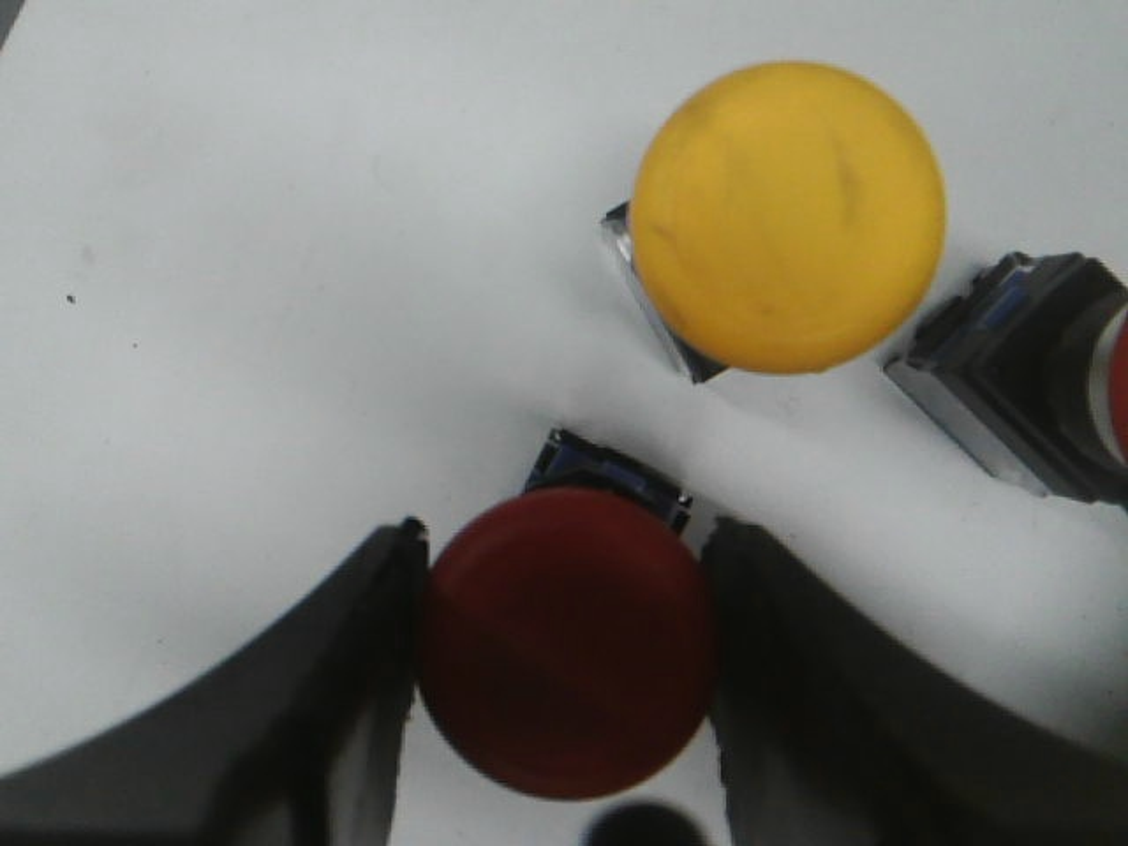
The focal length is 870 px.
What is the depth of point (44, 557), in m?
0.185
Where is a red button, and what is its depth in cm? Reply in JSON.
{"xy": [570, 642], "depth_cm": 10.6}
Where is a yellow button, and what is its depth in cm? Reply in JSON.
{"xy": [788, 198], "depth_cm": 10.6}
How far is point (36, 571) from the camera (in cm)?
18.5
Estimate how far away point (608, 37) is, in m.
0.180
